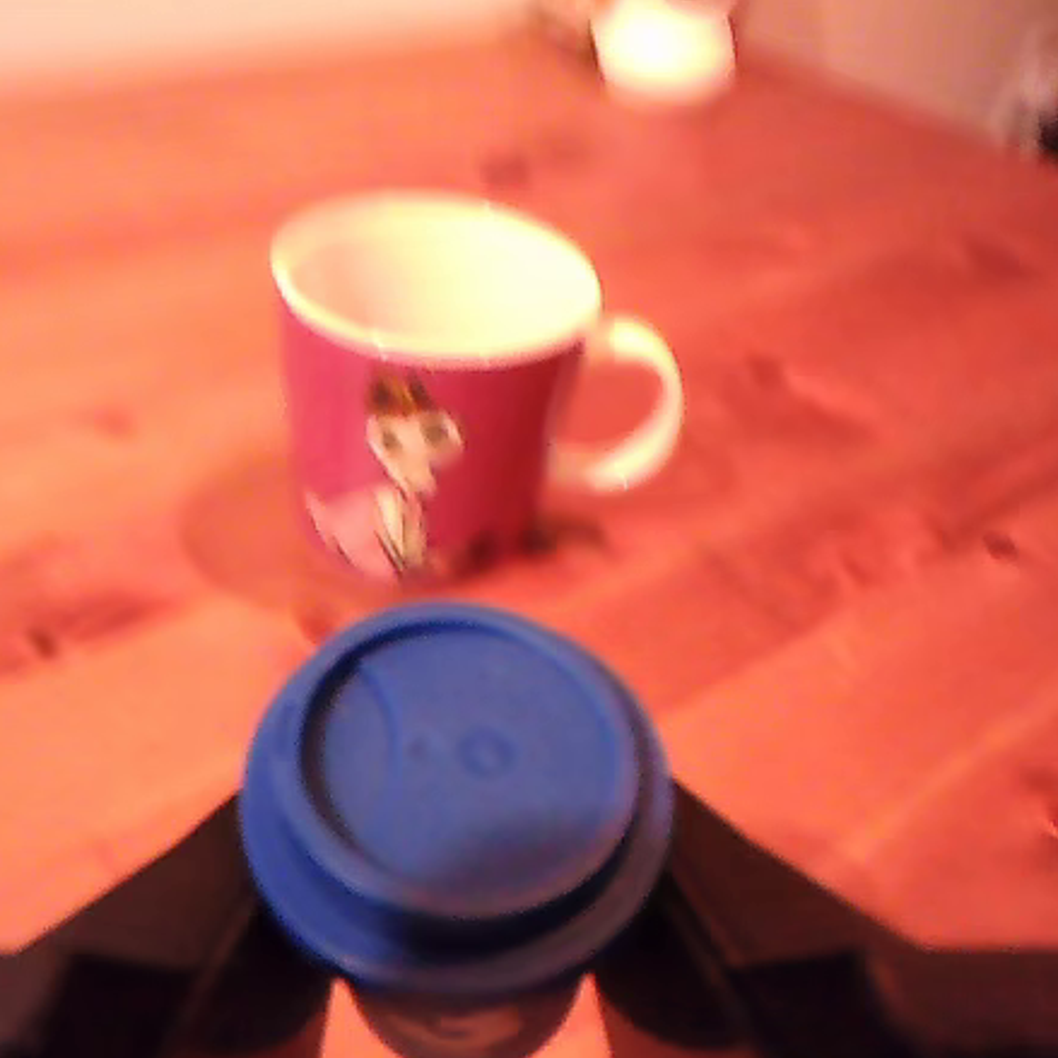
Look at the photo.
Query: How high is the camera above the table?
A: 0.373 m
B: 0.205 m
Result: B
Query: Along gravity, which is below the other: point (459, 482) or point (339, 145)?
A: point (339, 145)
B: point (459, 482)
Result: A
